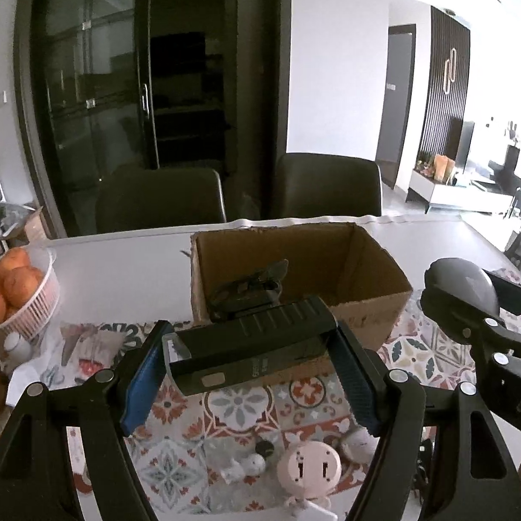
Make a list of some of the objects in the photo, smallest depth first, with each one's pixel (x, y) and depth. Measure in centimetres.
1. pink round power strip: [308, 470], 19.6 cm
2. small white figurine: [254, 464], 21.1 cm
3. small white figurine: [357, 446], 21.8 cm
4. cardboard box: [362, 285], 34.9 cm
5. black chair: [134, 197], 63.0 cm
6. black chair: [307, 185], 79.9 cm

